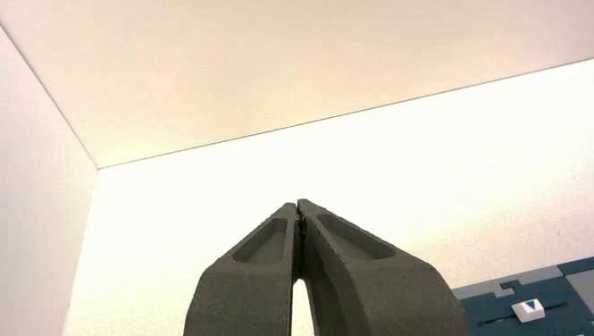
Question: Can you tell how far the point at x=391, y=267 is from the camera?
[A] 3 in
[B] 2 in
Answer: A

Question: Between the point at x=362, y=33 and the point at x=359, y=328, which is nearer the lens?
[A] the point at x=359, y=328
[B] the point at x=362, y=33
Answer: A

Question: I want to know how far the point at x=187, y=176 is from the camera.
[A] 44 in
[B] 23 in
Answer: B

Question: Looking at this photo, what's the depth of the point at x=134, y=113?
[A] 12 in
[B] 22 in
[C] 3 in
[D] 6 in
Answer: B

Question: Where along the depth axis is the point at x=544, y=227, counting from the camera?
[A] 29 in
[B] 12 in
[C] 18 in
Answer: C

Question: camera to the point at x=413, y=156 distance pls
[A] 6 in
[B] 3 in
[C] 22 in
[D] 11 in
Answer: C

